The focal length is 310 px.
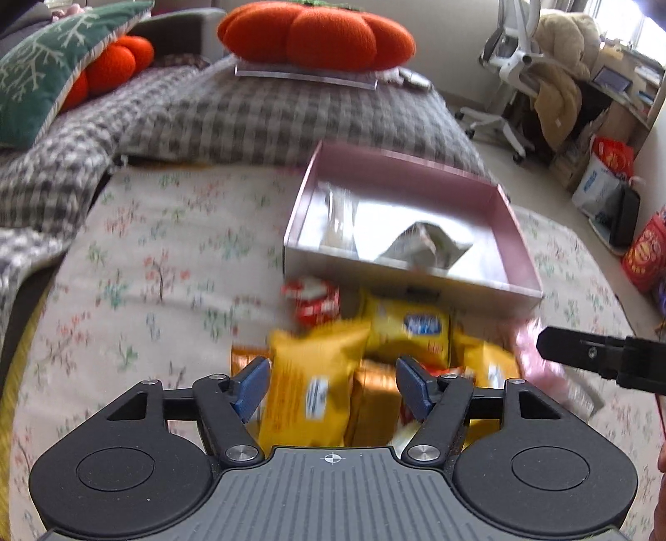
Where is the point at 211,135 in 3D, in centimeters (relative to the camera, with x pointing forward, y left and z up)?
(35.6, 16.3, 20.3)

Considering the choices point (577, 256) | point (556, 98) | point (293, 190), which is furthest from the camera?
point (556, 98)

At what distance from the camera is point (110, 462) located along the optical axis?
0.047m

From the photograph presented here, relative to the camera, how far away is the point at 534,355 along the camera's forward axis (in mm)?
220

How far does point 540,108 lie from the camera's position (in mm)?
1185

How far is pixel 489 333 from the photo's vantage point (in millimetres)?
277

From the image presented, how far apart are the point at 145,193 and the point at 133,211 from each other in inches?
1.32

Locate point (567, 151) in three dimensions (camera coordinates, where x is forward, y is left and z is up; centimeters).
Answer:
(138.9, -144.3, 84.8)

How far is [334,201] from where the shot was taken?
315 millimetres

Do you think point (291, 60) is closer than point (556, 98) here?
Yes

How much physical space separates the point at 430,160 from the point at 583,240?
4.242ft

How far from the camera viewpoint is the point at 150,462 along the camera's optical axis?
51 mm

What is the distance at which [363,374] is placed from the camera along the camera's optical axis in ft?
0.674

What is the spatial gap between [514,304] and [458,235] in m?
0.125

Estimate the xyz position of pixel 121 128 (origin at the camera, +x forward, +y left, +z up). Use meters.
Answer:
(0.337, 0.316, 0.236)

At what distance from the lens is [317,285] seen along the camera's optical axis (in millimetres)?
250

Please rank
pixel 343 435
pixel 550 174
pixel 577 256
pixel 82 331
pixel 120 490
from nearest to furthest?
pixel 120 490 < pixel 343 435 < pixel 82 331 < pixel 577 256 < pixel 550 174

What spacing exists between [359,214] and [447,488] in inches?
12.89

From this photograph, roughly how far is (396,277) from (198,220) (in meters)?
0.212

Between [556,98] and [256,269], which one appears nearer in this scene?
[256,269]

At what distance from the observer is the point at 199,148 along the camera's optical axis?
0.360 metres

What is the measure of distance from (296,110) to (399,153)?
0.151m
